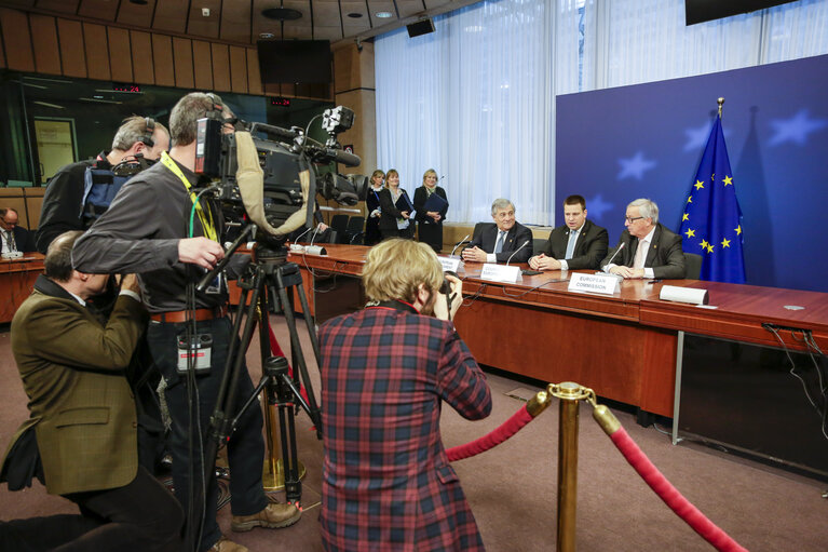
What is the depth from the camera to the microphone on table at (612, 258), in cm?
348.4
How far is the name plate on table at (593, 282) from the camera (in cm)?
270.1
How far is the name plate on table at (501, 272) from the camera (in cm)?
313.3
